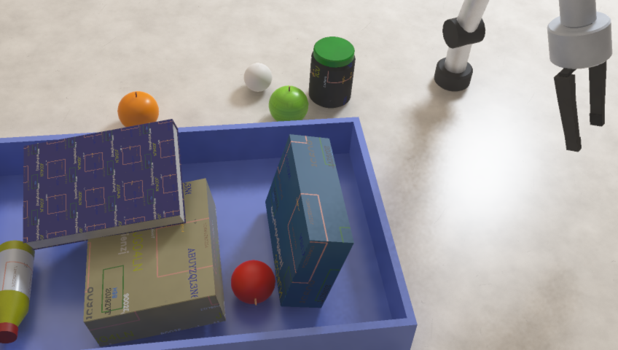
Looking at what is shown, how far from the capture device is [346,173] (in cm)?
130.2

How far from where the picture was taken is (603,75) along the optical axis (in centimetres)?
114.7

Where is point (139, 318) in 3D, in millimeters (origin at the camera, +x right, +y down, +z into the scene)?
(-219, 185, 1018)

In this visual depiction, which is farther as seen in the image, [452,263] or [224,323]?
[452,263]

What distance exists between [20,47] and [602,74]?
1031 mm

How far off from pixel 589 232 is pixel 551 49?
0.324 m

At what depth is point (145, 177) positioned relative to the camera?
1092mm

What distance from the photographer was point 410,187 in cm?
129.1

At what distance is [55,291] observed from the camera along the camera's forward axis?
111.0cm

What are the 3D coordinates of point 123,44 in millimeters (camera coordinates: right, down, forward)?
(-355, -249, 1507)

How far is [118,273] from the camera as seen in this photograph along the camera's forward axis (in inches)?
41.38

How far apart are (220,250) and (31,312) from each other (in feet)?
0.908

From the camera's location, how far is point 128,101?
1306mm

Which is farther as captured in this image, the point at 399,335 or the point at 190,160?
the point at 190,160

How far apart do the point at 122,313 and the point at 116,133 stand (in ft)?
0.877

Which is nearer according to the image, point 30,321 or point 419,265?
point 30,321

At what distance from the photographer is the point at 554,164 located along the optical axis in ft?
4.424
